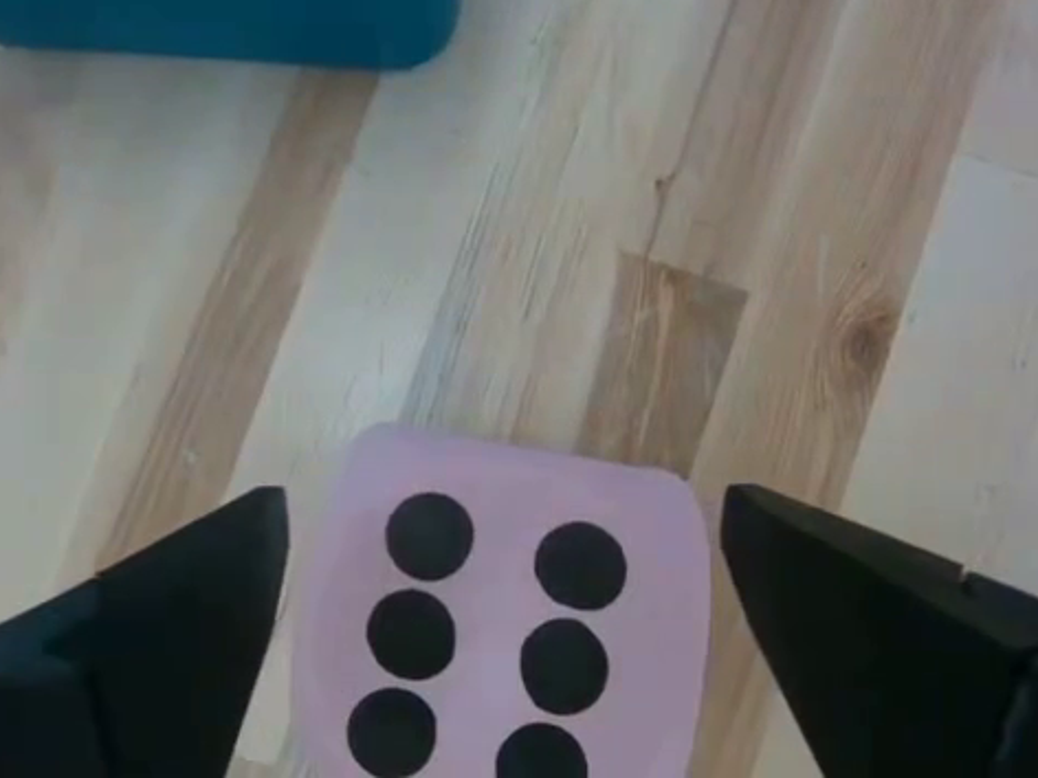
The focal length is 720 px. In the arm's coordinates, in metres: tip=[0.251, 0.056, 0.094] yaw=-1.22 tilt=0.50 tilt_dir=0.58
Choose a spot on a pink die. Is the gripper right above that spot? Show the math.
Pink die: at (504, 614)
Spot straight below the gripper: (522, 508)
Gap right in the image ~ -0.003 m
Gap up in the image ~ -0.020 m
Image right, in the arm's axes = (cos(yaw), sin(yaw)) = (cos(-1.22), sin(-1.22)) = (0.344, -0.939)
Image up, in the arm's axes = (-sin(yaw), cos(yaw)) = (0.939, 0.344)
Move = gap right * image right + gap up * image up = -0.003 * (0.344, -0.939) + (-0.020) * (0.939, 0.344) = (-0.020, -0.004) m
New position = tip + move = (0.251, 0.056) + (-0.020, -0.004) = (0.231, 0.052) m
Length of the move = sqrt((-0.020)**2 + (-0.004)**2) = 0.02040 m
Lined up (within 0.02 m)? 0.02040 >= 0.02, so no
